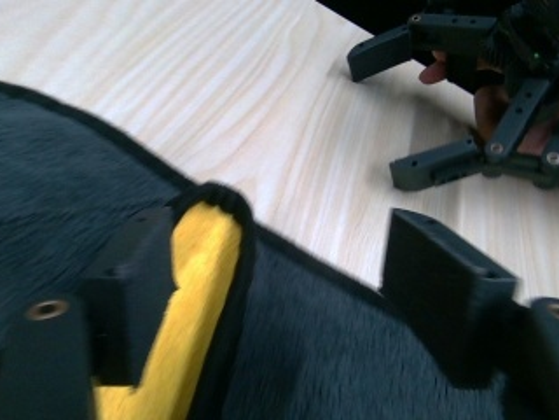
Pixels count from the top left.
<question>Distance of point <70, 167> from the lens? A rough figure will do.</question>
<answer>Close to 0.14 m.</answer>
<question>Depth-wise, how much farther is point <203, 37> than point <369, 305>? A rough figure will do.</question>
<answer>Point <203, 37> is farther by 0.07 m.</answer>
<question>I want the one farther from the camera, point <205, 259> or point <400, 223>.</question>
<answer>The farther one is point <205, 259>.</answer>
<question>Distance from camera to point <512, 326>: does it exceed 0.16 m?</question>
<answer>Nope.</answer>
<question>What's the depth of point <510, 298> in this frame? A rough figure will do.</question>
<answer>Depth: 0.07 m.</answer>
